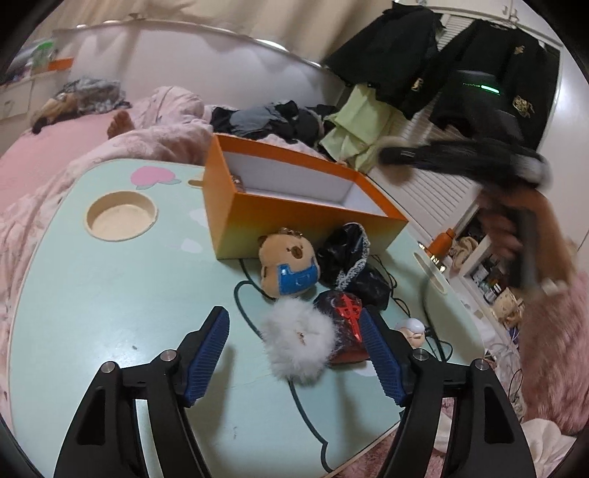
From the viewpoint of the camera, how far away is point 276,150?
268mm

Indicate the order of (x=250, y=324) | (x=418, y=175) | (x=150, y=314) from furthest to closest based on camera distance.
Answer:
1. (x=418, y=175)
2. (x=250, y=324)
3. (x=150, y=314)

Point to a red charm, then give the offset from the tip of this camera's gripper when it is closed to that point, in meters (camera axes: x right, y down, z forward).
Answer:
[346,313], offset (0.039, 0.012, 0.031)

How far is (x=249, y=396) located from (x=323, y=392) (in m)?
0.052

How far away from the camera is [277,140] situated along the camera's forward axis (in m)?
0.914

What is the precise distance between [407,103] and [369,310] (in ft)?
3.210

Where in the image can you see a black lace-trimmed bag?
(346, 250)

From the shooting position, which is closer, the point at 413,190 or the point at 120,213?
the point at 120,213

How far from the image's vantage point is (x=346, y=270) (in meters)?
0.201

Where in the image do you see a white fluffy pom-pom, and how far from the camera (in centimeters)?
(298, 342), 13.2 centimeters

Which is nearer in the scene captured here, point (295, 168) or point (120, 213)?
point (120, 213)

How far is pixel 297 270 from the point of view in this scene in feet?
0.570

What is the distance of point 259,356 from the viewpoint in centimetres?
13.9

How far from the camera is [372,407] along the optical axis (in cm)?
13.5

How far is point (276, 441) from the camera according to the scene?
0.320 ft

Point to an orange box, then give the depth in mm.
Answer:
(295, 221), 191 mm

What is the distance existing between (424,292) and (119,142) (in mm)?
528

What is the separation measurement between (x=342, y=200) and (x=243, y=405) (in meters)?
0.329

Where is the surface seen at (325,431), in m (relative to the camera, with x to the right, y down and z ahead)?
(0.020, 0.117, 0.111)

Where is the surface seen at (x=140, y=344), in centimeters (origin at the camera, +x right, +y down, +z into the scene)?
(-9.5, 5.8, 10.7)

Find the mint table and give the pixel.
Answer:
(110,287)

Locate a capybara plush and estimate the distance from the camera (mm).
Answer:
(287,265), 171 mm

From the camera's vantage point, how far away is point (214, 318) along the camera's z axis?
94 mm
